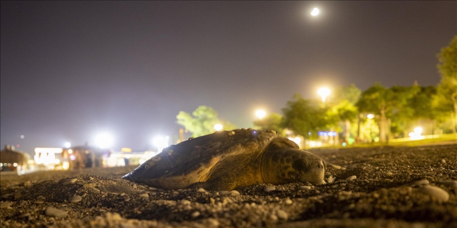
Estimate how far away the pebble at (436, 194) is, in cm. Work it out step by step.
Edges: (422, 185), (448, 199)
Real span ≈ 25.8 cm
Apparent span = √((448 − 422)² + (199 − 185)²) = 30 px
Focal length ≈ 310 px
Depth = focal length × real span ÷ apparent span = 310 × 25.8 ÷ 30 = 266.6 cm
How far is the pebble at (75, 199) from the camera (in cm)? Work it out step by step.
Edges: (68, 200), (82, 197)
Real span ≈ 19.2 cm
Apparent span = √((82 − 68)² + (200 − 197)²) = 14 px
Depth = focal length × real span ÷ apparent span = 310 × 19.2 ÷ 14 = 425.1 cm
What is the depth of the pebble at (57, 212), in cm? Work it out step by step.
Edges: (44, 210), (67, 215)
Real span ≈ 26.1 cm
Apparent span = √((67 − 44)² + (215 − 210)²) = 24 px
Depth = focal length × real span ÷ apparent span = 310 × 26.1 ÷ 24 = 337.1 cm
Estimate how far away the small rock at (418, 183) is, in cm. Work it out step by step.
Edges: (407, 184), (429, 181)
Real span ≈ 24.3 cm
Apparent span = √((429 − 407)² + (184 − 181)²) = 22 px
Depth = focal length × real span ÷ apparent span = 310 × 24.3 ÷ 22 = 342.4 cm
